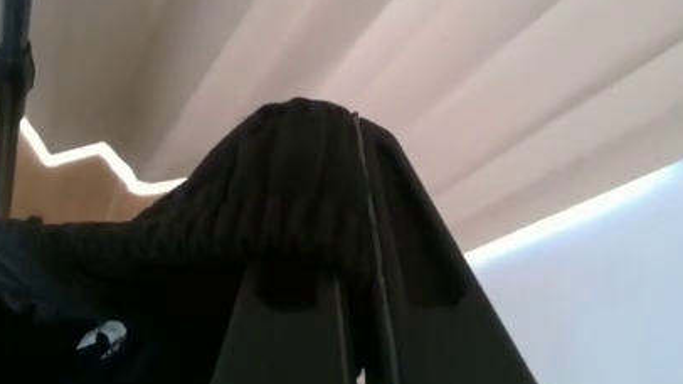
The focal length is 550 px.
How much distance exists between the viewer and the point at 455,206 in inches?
48.10

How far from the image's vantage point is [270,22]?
788mm

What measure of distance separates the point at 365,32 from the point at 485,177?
17.87 inches

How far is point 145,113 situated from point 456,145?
59.5cm

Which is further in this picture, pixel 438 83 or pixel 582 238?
pixel 582 238

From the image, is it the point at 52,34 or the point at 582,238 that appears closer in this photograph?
the point at 52,34

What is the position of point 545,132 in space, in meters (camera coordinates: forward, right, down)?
(0.977, 0.357, -0.106)

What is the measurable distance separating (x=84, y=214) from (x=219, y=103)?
0.434 meters

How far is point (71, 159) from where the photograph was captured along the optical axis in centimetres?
116.8

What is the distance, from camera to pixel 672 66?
2.727 ft

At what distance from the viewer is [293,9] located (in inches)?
30.20

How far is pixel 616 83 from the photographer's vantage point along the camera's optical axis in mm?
867

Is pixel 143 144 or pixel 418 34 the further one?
pixel 143 144

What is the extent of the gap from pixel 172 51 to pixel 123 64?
0.357ft

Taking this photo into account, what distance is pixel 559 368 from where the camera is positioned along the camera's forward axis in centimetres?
106.2

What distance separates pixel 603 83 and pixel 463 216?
1.528 ft

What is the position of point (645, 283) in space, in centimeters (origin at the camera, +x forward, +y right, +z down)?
(98.3, 52.2, 15.7)

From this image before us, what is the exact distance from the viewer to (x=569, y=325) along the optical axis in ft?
3.532

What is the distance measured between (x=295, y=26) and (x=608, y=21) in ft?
1.434

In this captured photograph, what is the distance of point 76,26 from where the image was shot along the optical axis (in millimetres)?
815

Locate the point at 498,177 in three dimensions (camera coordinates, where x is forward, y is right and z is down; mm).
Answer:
(1109, 312, -30)
